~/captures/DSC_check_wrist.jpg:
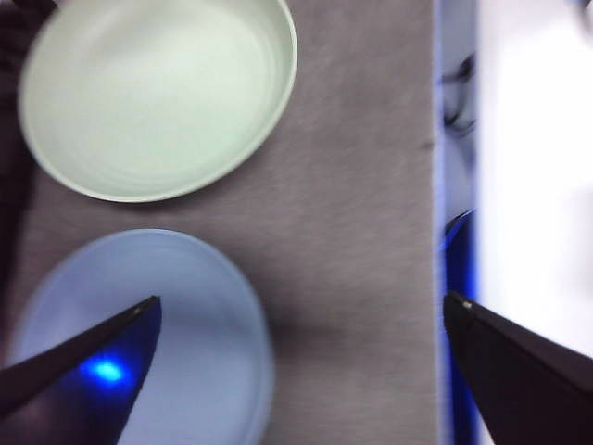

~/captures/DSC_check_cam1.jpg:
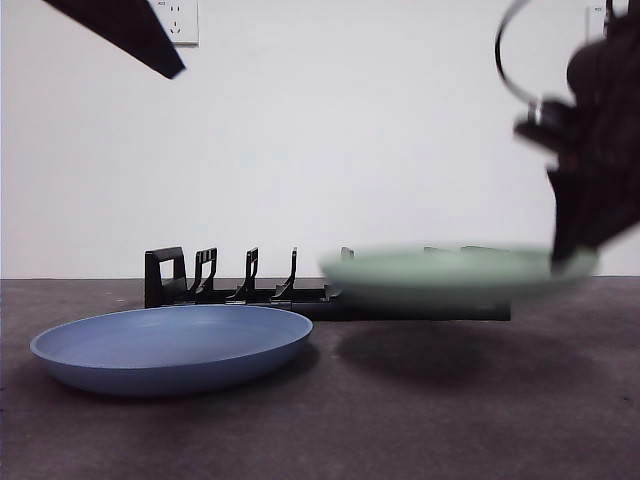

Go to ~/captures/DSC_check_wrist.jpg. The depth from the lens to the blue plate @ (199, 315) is 31.7 cm.
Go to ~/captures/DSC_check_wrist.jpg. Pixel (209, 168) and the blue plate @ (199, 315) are 12.2 cm apart.
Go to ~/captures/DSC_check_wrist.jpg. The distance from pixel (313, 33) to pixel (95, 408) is 35.9 cm.
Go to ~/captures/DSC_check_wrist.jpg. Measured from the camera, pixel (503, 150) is 31.6 cm away.
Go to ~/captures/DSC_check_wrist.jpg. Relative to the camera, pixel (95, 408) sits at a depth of 9.0 cm.
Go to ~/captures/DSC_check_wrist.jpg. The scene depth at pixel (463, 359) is 11.1 cm.
